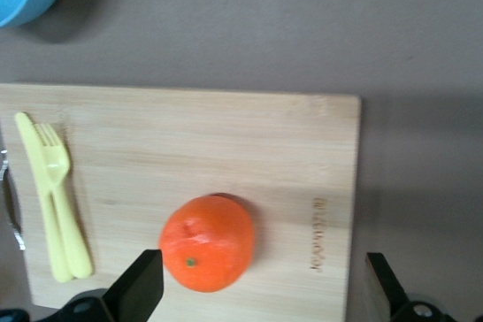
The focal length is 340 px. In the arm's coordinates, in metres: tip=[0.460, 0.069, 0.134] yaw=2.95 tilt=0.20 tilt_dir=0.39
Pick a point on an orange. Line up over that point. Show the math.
Orange: at (207, 237)
Spot straight below the gripper: (298, 186)
Error right in the image: about -0.062 m
Error up in the image: about -0.024 m
Image right, in the arm's axes = (cos(yaw), sin(yaw)) = (cos(2.95), sin(2.95)) = (-0.982, 0.190)
Image up, in the arm's axes = (-sin(yaw), cos(yaw)) = (-0.190, -0.982)
Move = error right * image right + error up * image up = -0.062 * (-0.982, 0.190) + (-0.024) * (-0.190, -0.982) = (0.065, 0.012) m
New position = tip + move = (0.460, 0.069) + (0.065, 0.012) = (0.525, 0.081) m
Distance to move = sqrt(0.065^2 + 0.012^2) = 0.066 m
Lined up to begin with (within 0.02 m)? 0.066 >= 0.02, so no
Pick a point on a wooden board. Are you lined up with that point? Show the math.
Wooden board: at (150, 150)
Spot straight below the gripper: (298, 186)
Error right in the image: about -0.131 m
Error up in the image: about 0.029 m
Image right, in the arm's axes = (cos(yaw), sin(yaw)) = (cos(2.95), sin(2.95)) = (-0.982, 0.190)
Image up, in the arm's axes = (-sin(yaw), cos(yaw)) = (-0.190, -0.982)
Move = error right * image right + error up * image up = -0.131 * (-0.982, 0.190) + 0.029 * (-0.190, -0.982) = (0.123, -0.053) m
New position = tip + move = (0.460, 0.069) + (0.123, -0.053) = (0.583, 0.016) m
Distance to move = sqrt(0.123^2 + (-0.053)^2) = 0.134 m
Lined up (within 0.02 m)? 0.134 >= 0.02, so no
